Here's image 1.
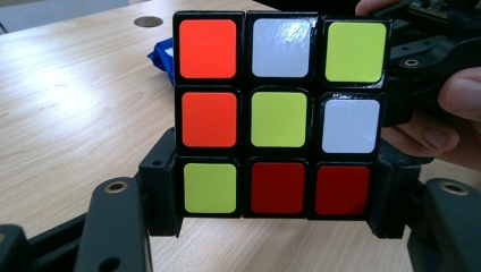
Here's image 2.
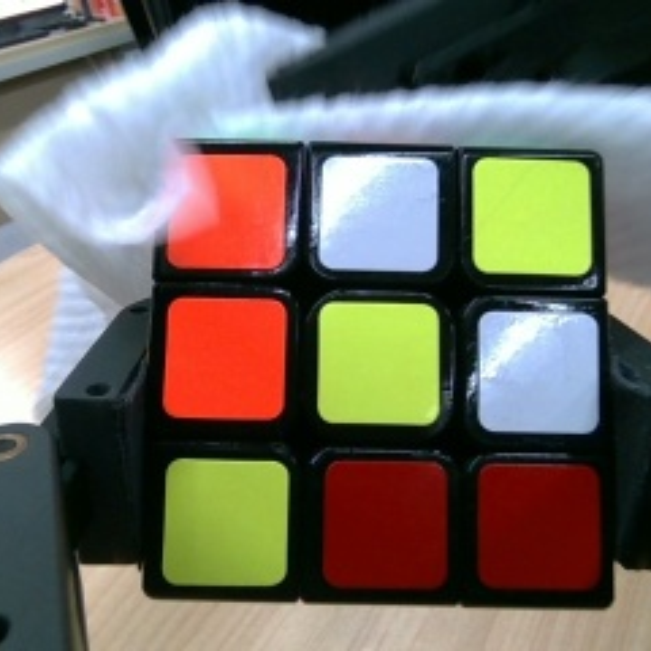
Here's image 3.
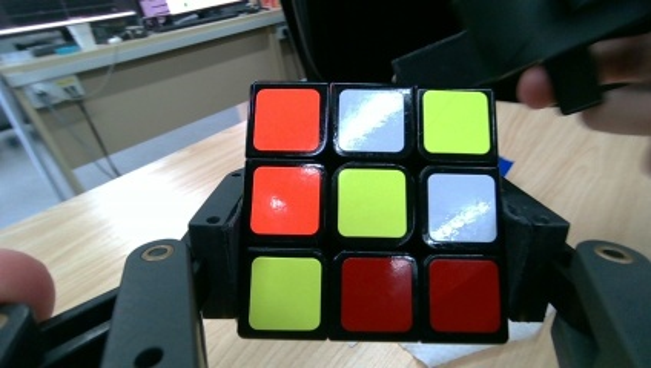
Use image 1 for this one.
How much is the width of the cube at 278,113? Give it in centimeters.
1.6 cm

